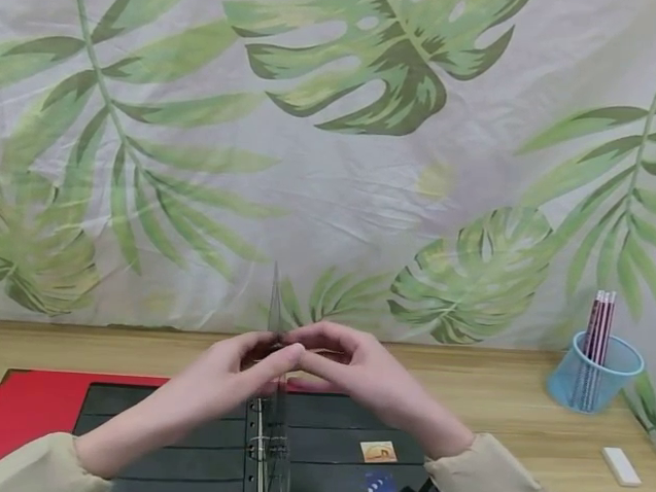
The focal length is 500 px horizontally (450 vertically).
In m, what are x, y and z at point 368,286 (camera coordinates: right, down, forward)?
(0.056, 0.065, 0.711)

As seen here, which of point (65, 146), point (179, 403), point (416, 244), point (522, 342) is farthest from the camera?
point (522, 342)

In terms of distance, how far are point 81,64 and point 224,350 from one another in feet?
1.206

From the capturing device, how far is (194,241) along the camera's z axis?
0.650 metres

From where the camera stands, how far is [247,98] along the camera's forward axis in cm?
55.7

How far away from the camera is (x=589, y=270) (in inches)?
28.90

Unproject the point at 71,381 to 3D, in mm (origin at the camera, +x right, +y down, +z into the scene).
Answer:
(-320, 188, 590)

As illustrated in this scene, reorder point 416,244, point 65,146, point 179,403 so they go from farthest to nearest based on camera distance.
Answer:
1. point 416,244
2. point 65,146
3. point 179,403

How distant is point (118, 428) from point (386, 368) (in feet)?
0.690

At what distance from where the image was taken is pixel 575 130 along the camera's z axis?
2.165ft

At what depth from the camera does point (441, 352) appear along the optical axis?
833mm

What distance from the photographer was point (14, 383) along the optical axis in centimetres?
56.9

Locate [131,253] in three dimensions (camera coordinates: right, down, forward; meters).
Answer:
(-0.249, 0.011, 0.620)

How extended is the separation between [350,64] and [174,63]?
182 millimetres

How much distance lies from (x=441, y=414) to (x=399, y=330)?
0.376 meters

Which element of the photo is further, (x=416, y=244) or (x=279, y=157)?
(x=416, y=244)

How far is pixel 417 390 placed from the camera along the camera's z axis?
0.392 meters

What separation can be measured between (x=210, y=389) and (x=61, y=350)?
17.22 inches

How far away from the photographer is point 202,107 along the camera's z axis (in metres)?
0.558

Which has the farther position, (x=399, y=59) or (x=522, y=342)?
(x=522, y=342)

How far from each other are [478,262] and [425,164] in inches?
7.83

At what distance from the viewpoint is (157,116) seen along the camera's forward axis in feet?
1.801
